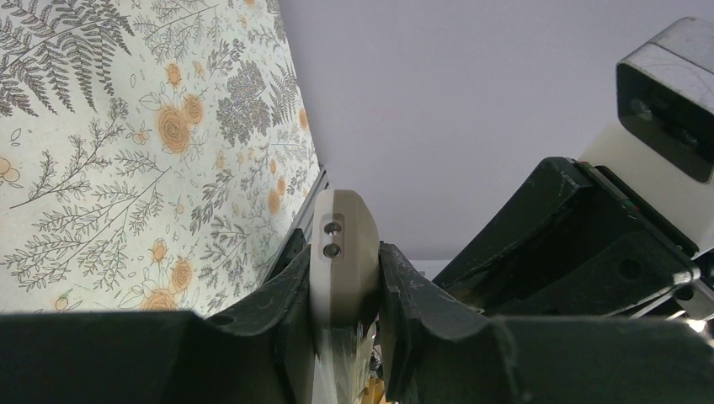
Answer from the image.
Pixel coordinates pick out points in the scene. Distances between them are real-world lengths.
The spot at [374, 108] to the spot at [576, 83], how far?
0.363 m
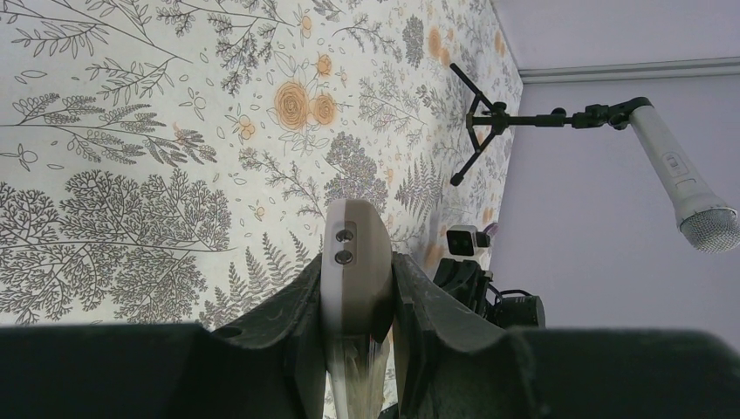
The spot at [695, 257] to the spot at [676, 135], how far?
0.255 m
